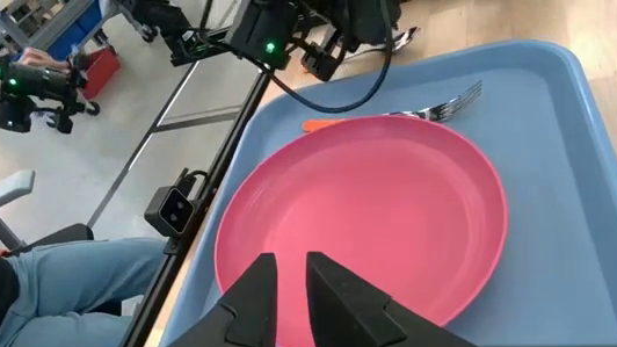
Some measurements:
To push the fork located at column 437, row 114 off the nearer of the photo's left and right edges, which side of it do I poke, right or left? left
Which direction, left or right, would a camera pan that heads toward the fork located at column 437, row 114? right
